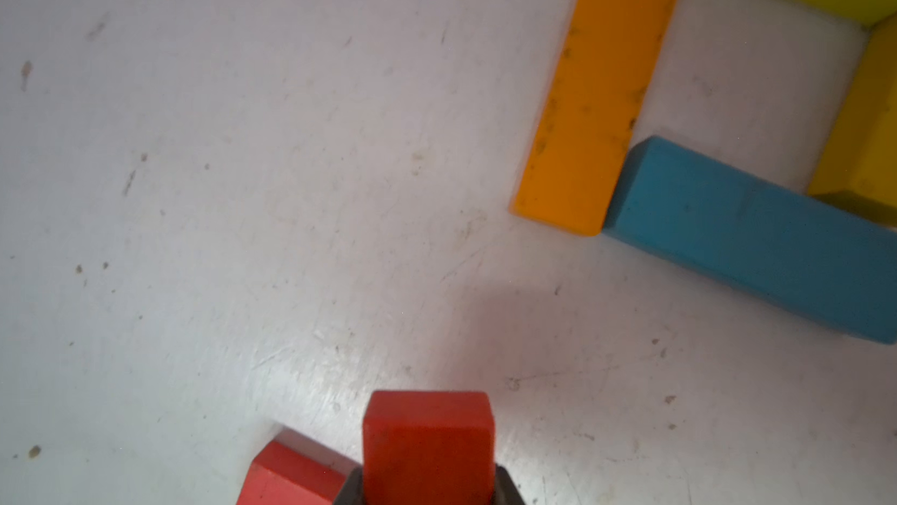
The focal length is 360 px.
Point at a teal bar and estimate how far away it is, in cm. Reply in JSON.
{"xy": [771, 237], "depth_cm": 11.2}
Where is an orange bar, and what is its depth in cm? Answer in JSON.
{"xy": [602, 90], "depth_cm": 11.1}
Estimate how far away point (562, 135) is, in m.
0.113
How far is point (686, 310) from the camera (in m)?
0.128
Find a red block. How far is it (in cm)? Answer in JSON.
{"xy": [427, 439], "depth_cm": 7.8}
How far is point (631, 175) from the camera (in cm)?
11.5
